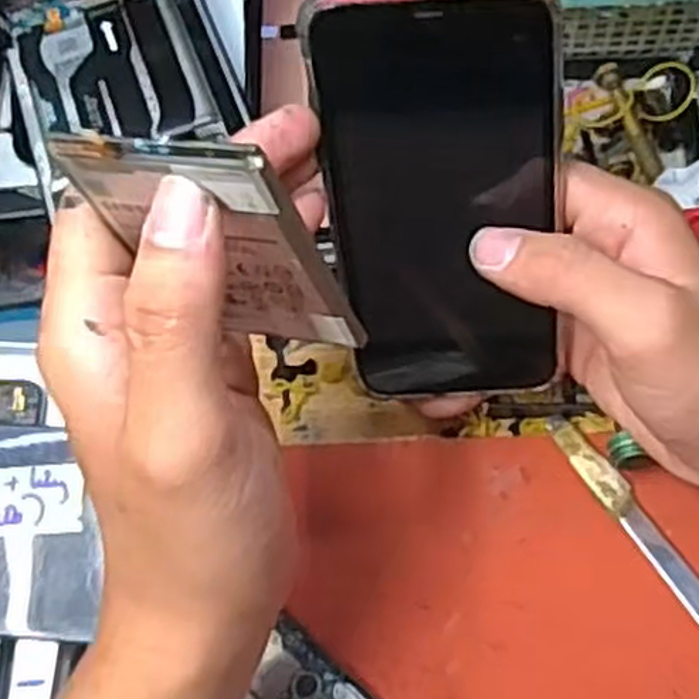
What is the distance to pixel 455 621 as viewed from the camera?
13.89 inches

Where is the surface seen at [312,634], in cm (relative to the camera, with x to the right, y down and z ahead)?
(-1.1, 10.0, 35.7)

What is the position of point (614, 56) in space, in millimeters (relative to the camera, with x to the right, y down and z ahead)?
(124, -137, 429)

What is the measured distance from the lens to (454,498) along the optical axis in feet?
1.22

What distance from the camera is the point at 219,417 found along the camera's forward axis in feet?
0.76

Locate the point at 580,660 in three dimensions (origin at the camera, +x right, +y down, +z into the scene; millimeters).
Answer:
(82, 107, 338)

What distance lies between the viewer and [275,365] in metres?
0.41

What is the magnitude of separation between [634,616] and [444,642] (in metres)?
0.07

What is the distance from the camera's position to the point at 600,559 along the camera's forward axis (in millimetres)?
350

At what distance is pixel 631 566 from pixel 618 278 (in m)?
0.12

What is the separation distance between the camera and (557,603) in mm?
348

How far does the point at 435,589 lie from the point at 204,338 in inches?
6.70

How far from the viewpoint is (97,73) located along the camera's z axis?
1.193 feet

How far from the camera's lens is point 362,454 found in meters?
0.38

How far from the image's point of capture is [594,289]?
0.28 m
